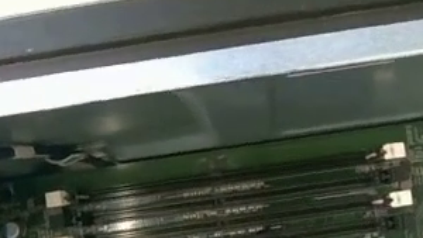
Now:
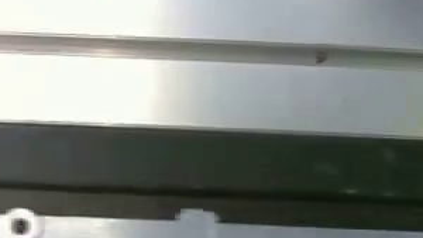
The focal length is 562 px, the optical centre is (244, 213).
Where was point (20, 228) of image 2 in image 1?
out of view
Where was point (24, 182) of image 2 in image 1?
out of view
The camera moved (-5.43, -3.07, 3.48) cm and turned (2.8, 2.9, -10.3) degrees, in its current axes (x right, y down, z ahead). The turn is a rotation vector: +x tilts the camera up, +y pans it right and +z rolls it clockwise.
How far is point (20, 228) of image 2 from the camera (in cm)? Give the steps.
In image 1: out of view, so can't triangulate
Depth: about 7.4 cm
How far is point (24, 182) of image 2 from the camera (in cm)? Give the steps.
In image 1: out of view, so can't triangulate
Depth: about 7.2 cm
